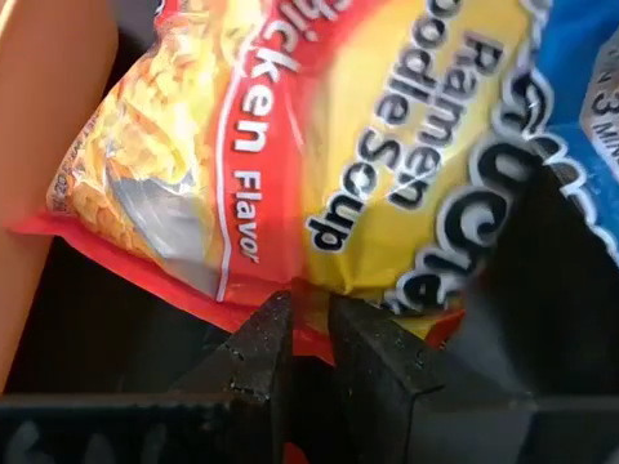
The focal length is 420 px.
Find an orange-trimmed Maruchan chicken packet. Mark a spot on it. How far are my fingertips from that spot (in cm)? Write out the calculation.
Where the fingertips would meet: pixel (313, 308), depth ≈ 11.0 cm
Orange-trimmed Maruchan chicken packet: pixel (292, 155), depth ≈ 8.1 cm
Forward = object depth - fingertip depth = 8.1 - 11.0 = -2.9 cm
Right of the fingertips ≈ -0.7 cm
Down from the fingertips ≈ -3.5 cm
Straight-line distance = √(forward² + right² + down²) = √((-2.9)² + (-0.7)² + (-3.5)²) = 4.6 cm
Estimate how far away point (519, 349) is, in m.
0.098
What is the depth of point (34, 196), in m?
0.125
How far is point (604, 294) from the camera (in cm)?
9.6
